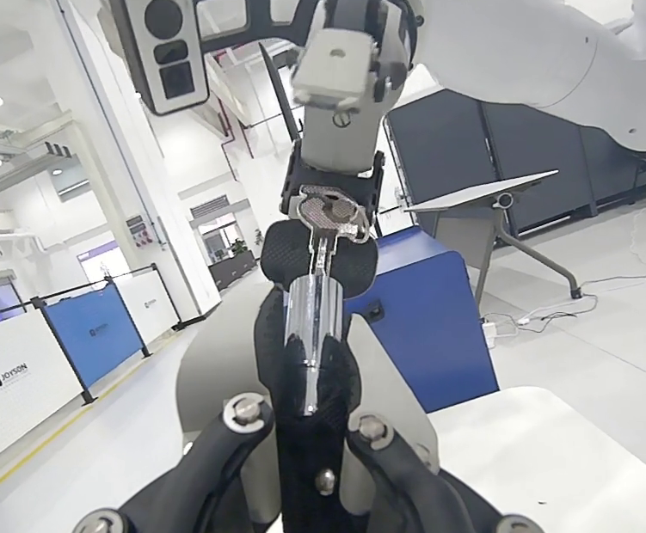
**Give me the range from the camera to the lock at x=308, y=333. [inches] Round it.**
5 inches.

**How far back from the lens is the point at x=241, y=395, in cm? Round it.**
9 centimetres.

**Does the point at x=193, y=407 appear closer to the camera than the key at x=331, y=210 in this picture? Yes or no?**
Yes.

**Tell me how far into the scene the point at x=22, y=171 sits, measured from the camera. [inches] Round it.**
215 inches.

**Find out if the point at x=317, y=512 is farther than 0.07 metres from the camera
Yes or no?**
Yes.

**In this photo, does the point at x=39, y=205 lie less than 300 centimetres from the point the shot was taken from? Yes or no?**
No.

